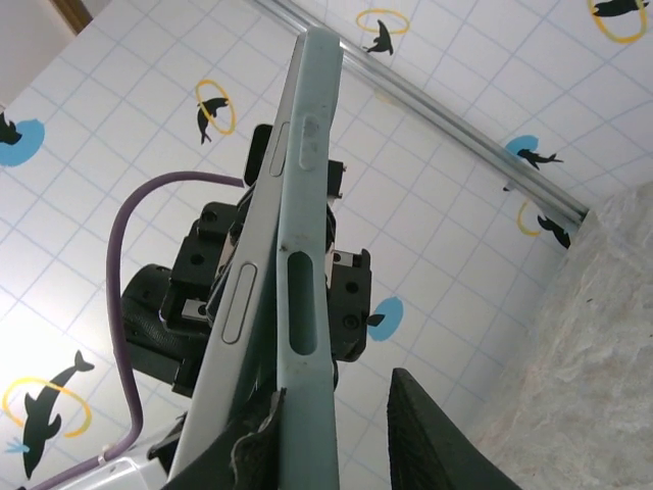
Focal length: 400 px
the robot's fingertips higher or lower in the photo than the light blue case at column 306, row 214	Lower
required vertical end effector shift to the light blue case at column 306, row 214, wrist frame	Up by 3.4 cm
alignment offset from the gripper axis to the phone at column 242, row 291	Left by 2.5 cm, up by 1.6 cm
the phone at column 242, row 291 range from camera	10.4 cm
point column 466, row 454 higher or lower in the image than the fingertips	Lower
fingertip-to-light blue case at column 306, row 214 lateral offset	Left by 0.9 cm
